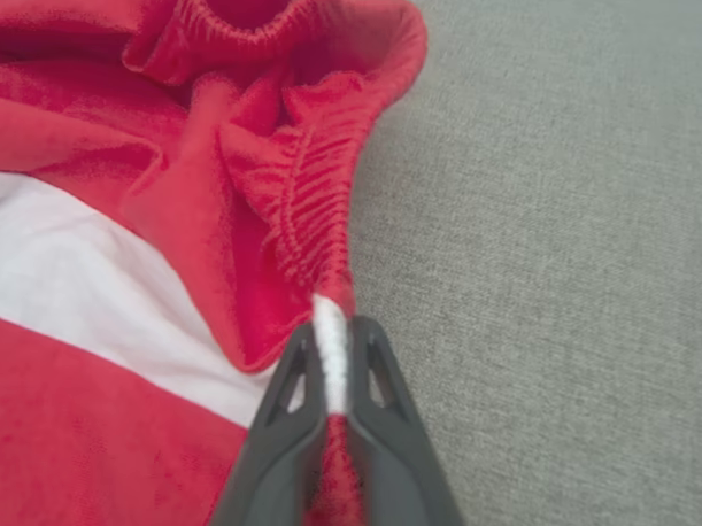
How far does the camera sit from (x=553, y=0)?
0.237 metres

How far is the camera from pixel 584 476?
113 millimetres

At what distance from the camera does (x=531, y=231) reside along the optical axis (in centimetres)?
15.3

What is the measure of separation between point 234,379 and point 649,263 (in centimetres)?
10.6

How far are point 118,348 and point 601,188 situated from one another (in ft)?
0.437

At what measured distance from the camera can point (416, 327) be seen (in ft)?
0.442

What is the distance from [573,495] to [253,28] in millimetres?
129

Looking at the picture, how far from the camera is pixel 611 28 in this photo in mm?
222

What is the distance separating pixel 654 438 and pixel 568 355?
24 millimetres

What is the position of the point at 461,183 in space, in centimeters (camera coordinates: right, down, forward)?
(3.1, -2.3, 16.5)

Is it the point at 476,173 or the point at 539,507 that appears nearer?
the point at 539,507

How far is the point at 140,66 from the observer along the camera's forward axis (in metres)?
0.147

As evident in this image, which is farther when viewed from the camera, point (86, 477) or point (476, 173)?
point (476, 173)

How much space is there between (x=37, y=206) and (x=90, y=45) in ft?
0.148

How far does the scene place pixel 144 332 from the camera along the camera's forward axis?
124 mm

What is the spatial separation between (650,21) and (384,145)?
131 millimetres

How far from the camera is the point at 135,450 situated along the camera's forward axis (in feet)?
0.372

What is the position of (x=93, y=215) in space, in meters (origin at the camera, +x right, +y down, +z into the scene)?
(-0.063, -0.012, 0.138)

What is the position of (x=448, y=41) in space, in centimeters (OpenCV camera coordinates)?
(3.6, -8.1, 21.3)

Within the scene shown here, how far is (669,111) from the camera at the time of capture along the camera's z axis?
0.609 feet
